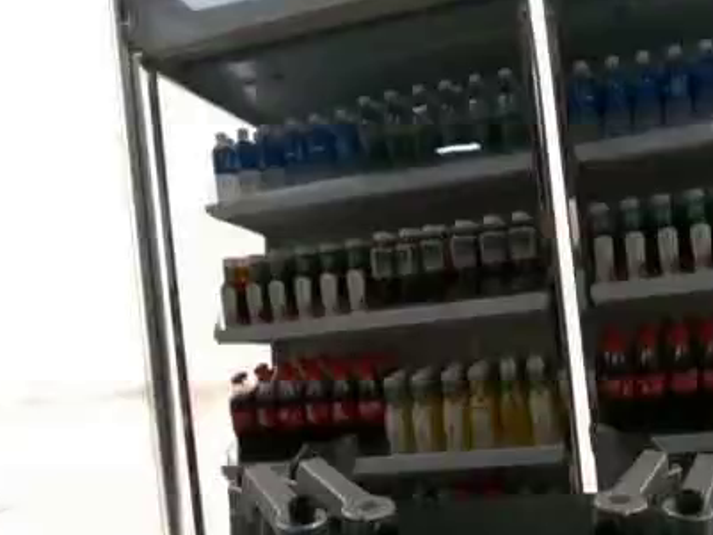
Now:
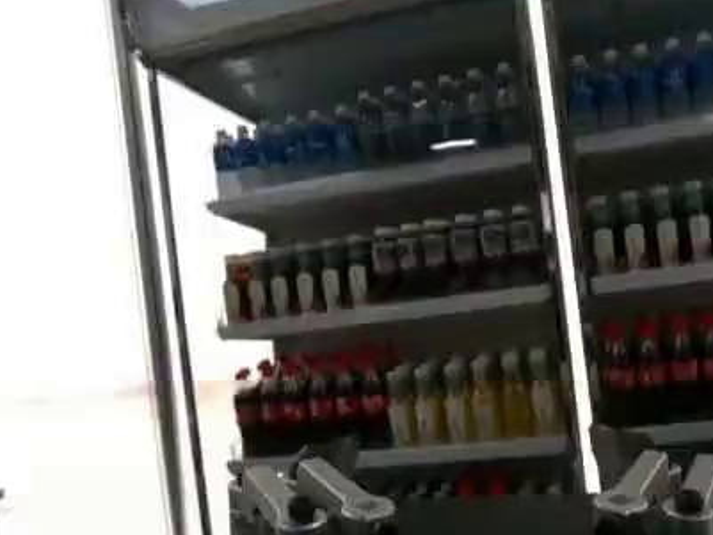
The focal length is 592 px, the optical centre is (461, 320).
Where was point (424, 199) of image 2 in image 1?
[424, 205]
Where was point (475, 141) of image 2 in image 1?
[478, 146]
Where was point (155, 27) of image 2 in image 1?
[156, 29]
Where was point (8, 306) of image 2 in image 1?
[7, 306]
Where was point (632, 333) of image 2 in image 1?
[631, 342]
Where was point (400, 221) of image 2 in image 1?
[400, 226]
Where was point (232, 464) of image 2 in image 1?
[227, 469]
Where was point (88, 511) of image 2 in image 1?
[83, 512]
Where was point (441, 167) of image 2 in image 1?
[442, 173]
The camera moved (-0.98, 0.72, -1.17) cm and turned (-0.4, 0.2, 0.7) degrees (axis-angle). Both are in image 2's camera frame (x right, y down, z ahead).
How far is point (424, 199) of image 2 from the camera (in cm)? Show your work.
In image 1: (424, 205)
Lens distortion: small
Corrected for the turn = (424, 205) rotated by (0.4, -0.2, -0.7) degrees = (420, 201)
Shift in x = 420 - 424 = -4 px, too small to triangulate
Depth ≈ 163.1 cm
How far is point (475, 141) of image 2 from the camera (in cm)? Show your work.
In image 1: (478, 146)
Lens distortion: small
Corrected for the turn = (478, 146) rotated by (0.4, -0.2, -0.7) degrees = (474, 141)
Shift in x = 474 - 475 = -1 px, too small to triangulate
Depth ≈ 150.8 cm
